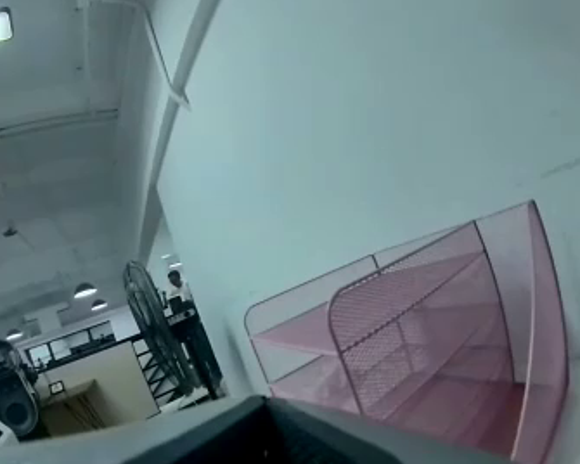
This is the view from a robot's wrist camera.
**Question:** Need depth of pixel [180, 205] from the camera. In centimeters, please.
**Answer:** 159.6 centimeters

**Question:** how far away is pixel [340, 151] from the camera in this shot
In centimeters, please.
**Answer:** 60.1 centimeters

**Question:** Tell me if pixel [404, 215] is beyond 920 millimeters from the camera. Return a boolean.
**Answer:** false

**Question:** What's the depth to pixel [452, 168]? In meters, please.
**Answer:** 0.417 meters

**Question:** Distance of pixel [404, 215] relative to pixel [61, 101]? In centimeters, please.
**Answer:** 309.8 centimeters

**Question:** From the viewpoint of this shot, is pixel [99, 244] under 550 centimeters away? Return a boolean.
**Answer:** true

